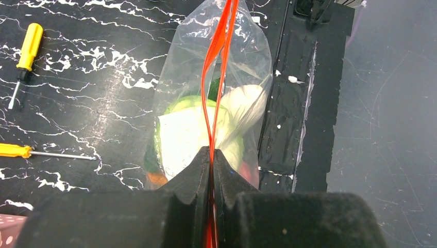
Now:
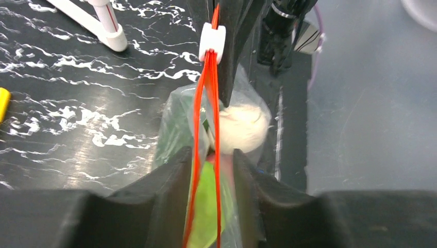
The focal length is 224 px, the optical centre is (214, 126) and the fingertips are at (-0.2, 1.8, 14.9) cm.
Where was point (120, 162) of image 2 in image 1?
[148, 105]
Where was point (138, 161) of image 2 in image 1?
[165, 105]
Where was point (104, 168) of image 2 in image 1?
[132, 109]
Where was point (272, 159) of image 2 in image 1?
[300, 115]
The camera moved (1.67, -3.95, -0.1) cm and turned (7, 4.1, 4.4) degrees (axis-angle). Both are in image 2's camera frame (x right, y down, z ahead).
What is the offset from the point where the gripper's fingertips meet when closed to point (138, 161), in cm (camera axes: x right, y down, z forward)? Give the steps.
Same point in image 1: (165, 105)
Lens distortion: small
Corrected for the turn = (165, 105) rotated by (-7, -4.1, -4.4) degrees = (148, 137)
Shift in y = 137 − 161 = -24 px
Pixels from centre = 137 − 126 = 11 px
Depth = (focal length × move down − pixels from centre × move ahead) / shift = (224 × (-3.95) − 11 × (-0.1)) / (-24) = (-884.8 − (-1.1)) / (-24) = -883.7 / (-24) = 36.8 cm
Right of the camera ≈ -12.5 cm
Down from the camera ≈ 5.9 cm
From the fingertips = (right, down, depth) − fingertips = (-12.5, 5.9, 36.8) − (-0.2, 1.8, 14.9) = (-12.3, 4.1, 21.9) cm
Between the fingers? no
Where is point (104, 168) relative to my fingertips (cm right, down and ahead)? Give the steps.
Same point in image 1: (132, 109)
Lens distortion: small
Corrected for the turn = (132, 109) rotated by (-7, -4.1, -4.4) degrees = (113, 143)
Shift in y = 143 − 168 = -25 px
Pixels from centre = 143 − 126 = 17 px
Depth = (focal length × move down − pixels from centre × move ahead) / shift = (224 × (-3.95) − 17 × (-0.1)) / (-25) = (-884.8 − (-1.7)) / (-25) = -883.1 / (-25) = 35.3 cm
Right of the camera ≈ -17.6 cm
Down from the camera ≈ 6.8 cm
From the fingertips = (right, down, depth) − fingertips = (-17.6, 6.8, 35.3) − (-0.2, 1.8, 14.9) = (-17.4, 5.0, 20.4) cm
Between the fingers? no
